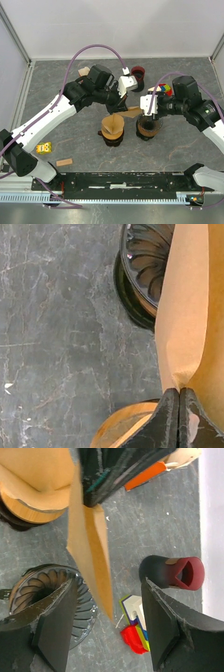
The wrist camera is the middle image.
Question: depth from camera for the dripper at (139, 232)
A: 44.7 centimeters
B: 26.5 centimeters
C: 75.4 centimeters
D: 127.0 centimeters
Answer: B

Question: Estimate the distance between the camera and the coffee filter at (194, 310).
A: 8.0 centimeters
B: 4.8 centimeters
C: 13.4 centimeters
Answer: C

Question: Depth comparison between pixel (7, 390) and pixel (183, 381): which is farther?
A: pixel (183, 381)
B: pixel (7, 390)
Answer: B

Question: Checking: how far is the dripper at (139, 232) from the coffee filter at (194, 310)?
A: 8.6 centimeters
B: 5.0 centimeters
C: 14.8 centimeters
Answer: C

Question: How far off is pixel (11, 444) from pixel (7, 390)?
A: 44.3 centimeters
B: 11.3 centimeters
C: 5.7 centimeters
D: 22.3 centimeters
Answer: C

